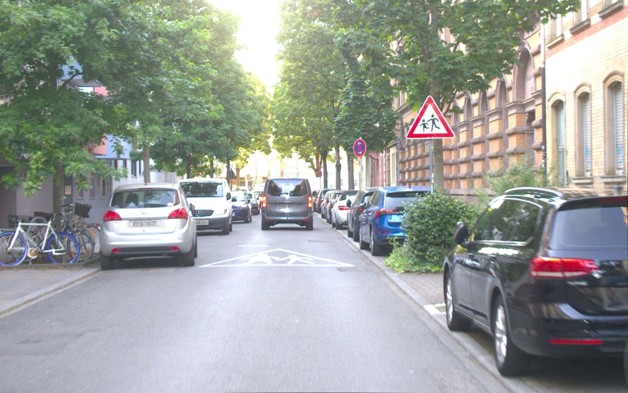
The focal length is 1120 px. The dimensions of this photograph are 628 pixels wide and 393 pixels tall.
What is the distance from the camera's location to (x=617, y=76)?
22725mm

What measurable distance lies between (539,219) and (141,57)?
50.9ft

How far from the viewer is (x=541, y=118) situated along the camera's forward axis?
103 ft

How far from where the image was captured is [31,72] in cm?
2061

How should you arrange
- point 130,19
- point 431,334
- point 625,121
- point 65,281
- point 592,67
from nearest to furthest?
point 431,334 → point 65,281 → point 130,19 → point 625,121 → point 592,67

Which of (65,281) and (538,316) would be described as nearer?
(538,316)

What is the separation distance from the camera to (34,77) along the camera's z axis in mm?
22216

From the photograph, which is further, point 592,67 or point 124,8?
point 592,67

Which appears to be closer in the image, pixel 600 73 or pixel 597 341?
pixel 597 341

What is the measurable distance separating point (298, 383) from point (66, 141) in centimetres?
1327

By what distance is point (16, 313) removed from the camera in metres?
14.3

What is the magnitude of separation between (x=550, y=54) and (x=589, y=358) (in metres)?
21.6

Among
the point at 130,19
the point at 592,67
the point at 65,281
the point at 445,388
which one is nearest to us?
the point at 445,388

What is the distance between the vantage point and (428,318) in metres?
13.2

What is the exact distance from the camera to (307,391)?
330 inches

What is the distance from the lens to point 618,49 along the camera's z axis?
22664 mm

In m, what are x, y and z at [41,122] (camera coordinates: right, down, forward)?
(-5.18, -1.33, 21.40)

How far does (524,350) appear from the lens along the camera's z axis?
7.87 m

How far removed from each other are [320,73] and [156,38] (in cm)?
2776

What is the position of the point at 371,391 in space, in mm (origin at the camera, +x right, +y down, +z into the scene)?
(448, 1484, 8434)

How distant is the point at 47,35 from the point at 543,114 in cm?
1583

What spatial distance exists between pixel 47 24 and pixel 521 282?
14236mm

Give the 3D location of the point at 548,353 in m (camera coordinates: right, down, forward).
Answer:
(1.62, 1.10, 7.70)
